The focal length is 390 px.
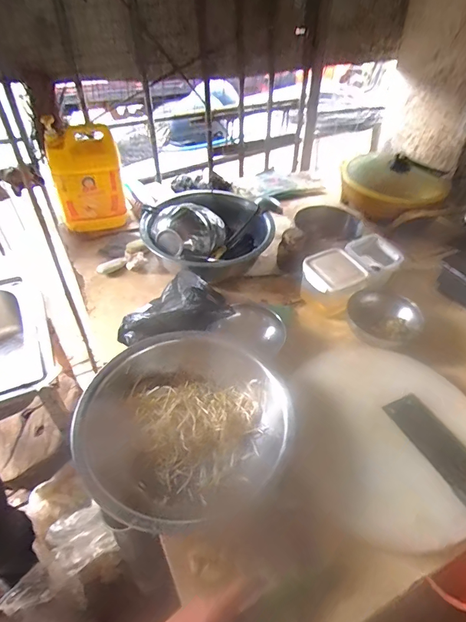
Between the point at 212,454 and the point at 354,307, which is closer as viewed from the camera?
the point at 212,454

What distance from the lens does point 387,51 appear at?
1.459 m

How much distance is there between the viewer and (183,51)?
1.174m

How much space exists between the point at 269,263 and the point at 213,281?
0.709 ft

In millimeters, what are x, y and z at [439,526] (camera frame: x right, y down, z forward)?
(325, 338, 616)

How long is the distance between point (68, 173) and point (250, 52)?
69.9cm

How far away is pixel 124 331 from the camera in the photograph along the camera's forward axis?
0.889 meters

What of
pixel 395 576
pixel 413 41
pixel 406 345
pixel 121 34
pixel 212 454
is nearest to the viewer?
pixel 395 576

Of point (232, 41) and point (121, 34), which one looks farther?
point (232, 41)

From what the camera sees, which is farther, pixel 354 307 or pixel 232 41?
pixel 232 41

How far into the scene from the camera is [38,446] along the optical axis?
1270mm

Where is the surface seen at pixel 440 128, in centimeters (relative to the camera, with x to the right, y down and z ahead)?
(71.3, -62.6, 134.6)

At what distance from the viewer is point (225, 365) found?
83.3 centimetres

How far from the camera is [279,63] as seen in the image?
1302 mm

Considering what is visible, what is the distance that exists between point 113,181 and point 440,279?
0.976 m

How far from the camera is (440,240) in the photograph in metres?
1.273

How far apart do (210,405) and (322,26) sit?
1.254 metres

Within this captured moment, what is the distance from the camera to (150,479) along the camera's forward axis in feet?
2.280

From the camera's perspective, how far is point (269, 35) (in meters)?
1.243

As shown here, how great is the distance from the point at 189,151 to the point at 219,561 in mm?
1380

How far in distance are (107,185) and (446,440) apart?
41.08 inches

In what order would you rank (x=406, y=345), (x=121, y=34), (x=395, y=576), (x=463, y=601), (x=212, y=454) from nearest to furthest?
(x=395, y=576) → (x=212, y=454) → (x=406, y=345) → (x=121, y=34) → (x=463, y=601)

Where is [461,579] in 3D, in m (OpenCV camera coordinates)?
(0.697, 0.819, 1.193)
